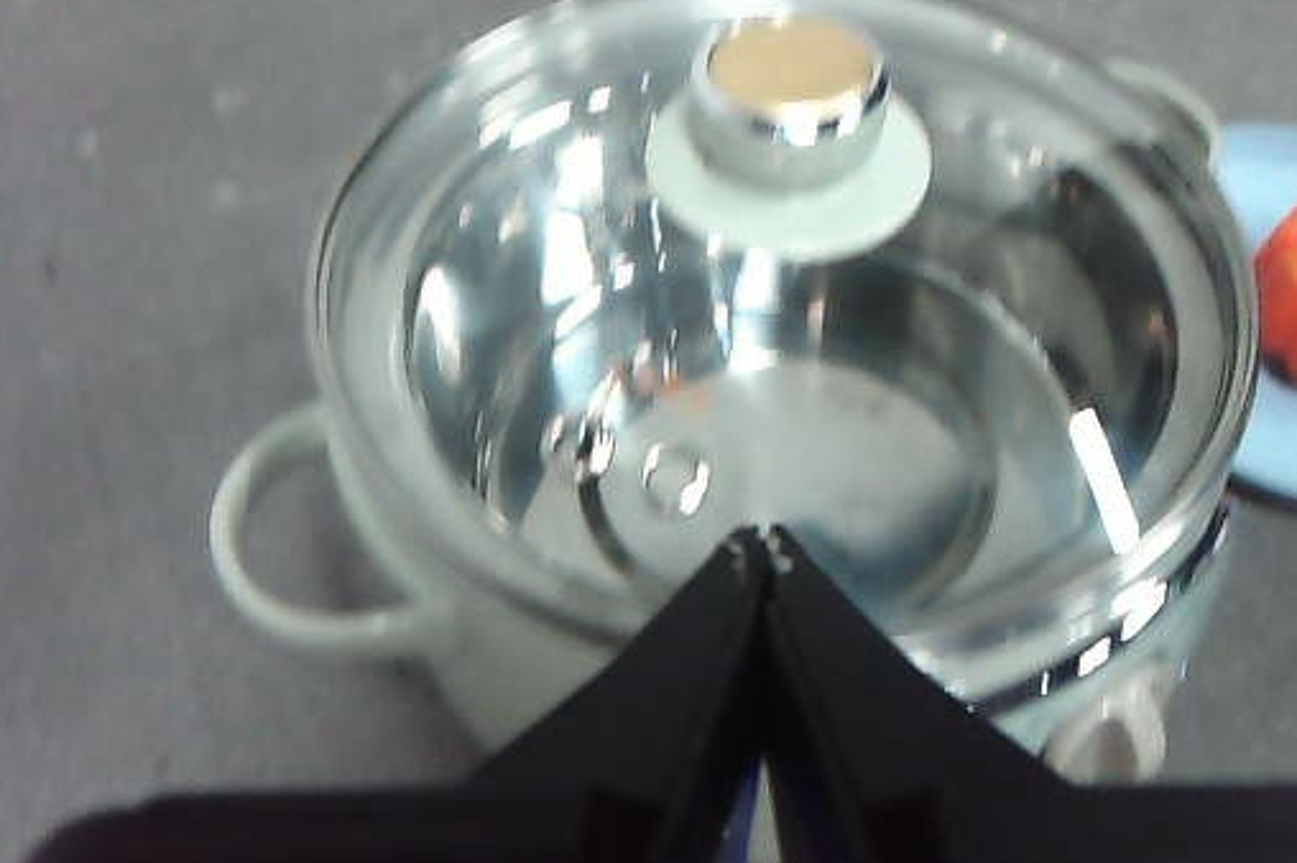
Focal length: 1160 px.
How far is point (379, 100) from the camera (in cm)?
56.4
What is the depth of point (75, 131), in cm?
55.0
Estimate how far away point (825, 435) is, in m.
0.365
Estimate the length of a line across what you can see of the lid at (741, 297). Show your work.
Physical size ≈ 23.8 cm
Opposite edges: (315, 301), (1249, 294)
Size in the image = √((1249 - 315)² + (301 - 294)²) = 934 px
